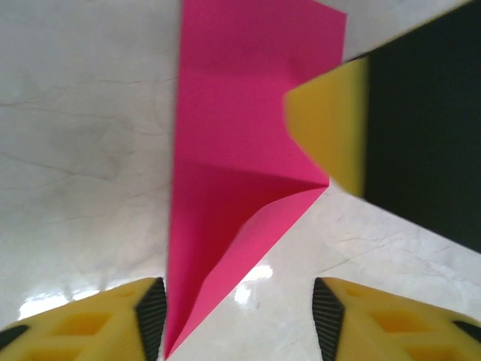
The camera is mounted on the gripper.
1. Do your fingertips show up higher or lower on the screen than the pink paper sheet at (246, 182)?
Lower
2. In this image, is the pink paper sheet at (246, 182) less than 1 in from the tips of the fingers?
Nope
